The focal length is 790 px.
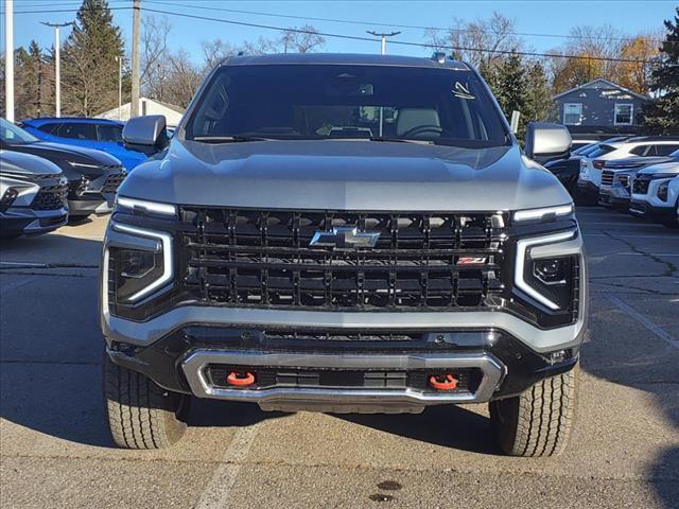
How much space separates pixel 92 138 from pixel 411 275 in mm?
16455

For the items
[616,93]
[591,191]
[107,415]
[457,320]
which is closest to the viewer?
[457,320]

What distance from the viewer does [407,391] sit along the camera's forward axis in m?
3.18

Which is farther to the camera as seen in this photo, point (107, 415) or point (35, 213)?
point (35, 213)

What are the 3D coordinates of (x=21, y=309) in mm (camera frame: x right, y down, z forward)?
(-2778, 478, 6930)

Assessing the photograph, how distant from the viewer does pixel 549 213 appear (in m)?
3.23

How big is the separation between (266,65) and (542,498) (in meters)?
2.94

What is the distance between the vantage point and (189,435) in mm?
4176

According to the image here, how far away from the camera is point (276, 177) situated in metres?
3.19

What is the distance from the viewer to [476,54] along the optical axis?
67.8 meters

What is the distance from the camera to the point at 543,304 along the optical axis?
3.16 meters

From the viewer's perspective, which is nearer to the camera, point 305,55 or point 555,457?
point 555,457

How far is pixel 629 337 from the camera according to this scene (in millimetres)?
6160

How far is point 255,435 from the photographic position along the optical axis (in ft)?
13.8

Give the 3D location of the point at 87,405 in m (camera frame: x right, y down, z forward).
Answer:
(-1.47, 0.88, 4.62)

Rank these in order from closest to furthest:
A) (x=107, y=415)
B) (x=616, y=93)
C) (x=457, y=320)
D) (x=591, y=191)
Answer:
(x=457, y=320) → (x=107, y=415) → (x=591, y=191) → (x=616, y=93)

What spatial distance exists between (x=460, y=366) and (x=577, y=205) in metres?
18.0

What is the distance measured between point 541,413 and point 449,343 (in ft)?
2.75

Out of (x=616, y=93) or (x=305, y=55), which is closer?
(x=305, y=55)

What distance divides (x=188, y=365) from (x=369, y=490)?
3.48 ft

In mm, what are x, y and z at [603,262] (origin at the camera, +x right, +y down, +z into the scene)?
(3371, 102, 10133)

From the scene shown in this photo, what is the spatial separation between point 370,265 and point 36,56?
275 ft

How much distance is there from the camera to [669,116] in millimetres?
43875
